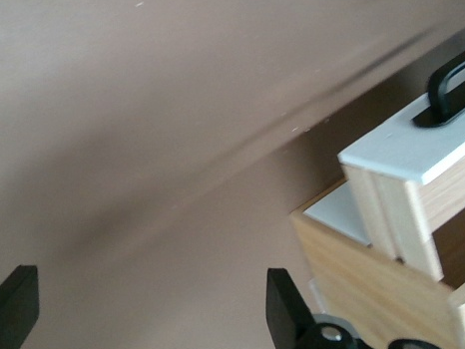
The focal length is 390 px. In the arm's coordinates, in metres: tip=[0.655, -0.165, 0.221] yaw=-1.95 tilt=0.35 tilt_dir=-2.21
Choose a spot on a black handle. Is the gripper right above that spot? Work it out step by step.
Black handle: at (447, 104)
Where the gripper would land: (91, 158)
Gap right in the picture ≈ 0.270 m
Gap up in the picture ≈ 0.052 m
Picture right, in the arm's axes = (cos(yaw), sin(yaw)) = (cos(-1.95), sin(-1.95)) = (-0.370, -0.929)
Picture up, in the arm's axes = (-sin(yaw), cos(yaw)) = (0.929, -0.370)
Move = gap right × picture right + gap up × picture up = 0.270 × (-0.370, -0.929) + 0.052 × (0.929, -0.370) = (-0.052, -0.270) m
New position = tip + move = (0.655, -0.165) + (-0.052, -0.270) = (0.603, -0.435) m
Length of the move = √((-0.052)² + (-0.270)²) = 0.275 m
Lined up (within 0.02 m)? 0.275 ≥ 0.02, so no
